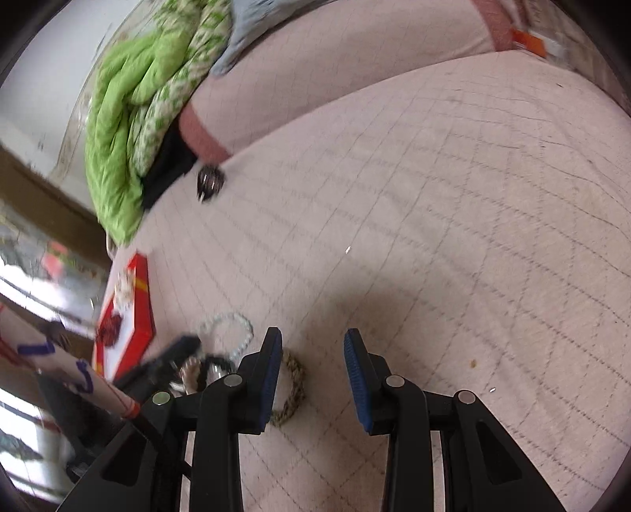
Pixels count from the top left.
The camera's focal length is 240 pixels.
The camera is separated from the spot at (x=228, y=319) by 234 millimetres.
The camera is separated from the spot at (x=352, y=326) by 167 millimetres.
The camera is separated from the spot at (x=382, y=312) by 160 millimetres.
